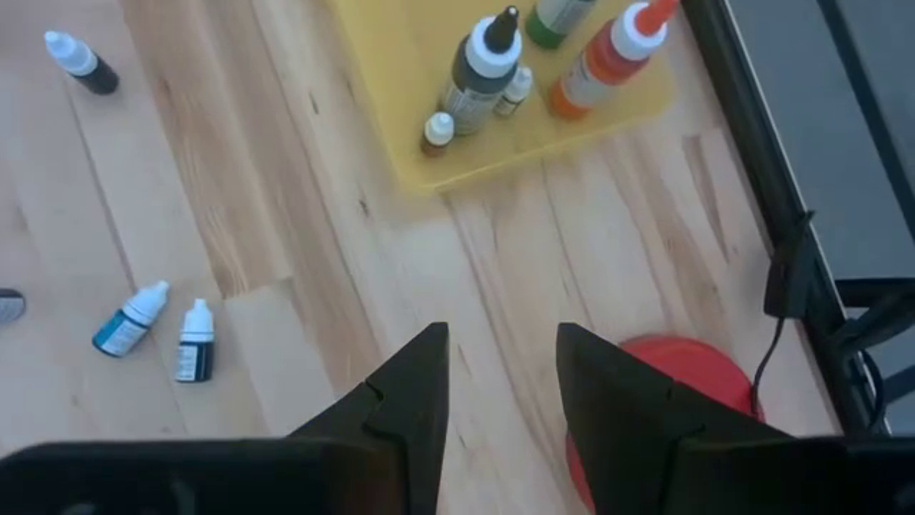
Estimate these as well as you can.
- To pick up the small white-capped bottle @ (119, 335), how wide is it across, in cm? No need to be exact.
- Best guess: 2cm.
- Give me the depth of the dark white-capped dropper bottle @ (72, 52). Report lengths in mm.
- 249mm.
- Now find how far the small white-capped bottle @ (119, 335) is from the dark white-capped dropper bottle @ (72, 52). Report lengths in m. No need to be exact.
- It's about 0.16m.
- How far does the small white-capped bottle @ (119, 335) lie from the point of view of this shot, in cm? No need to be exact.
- 26cm or so.
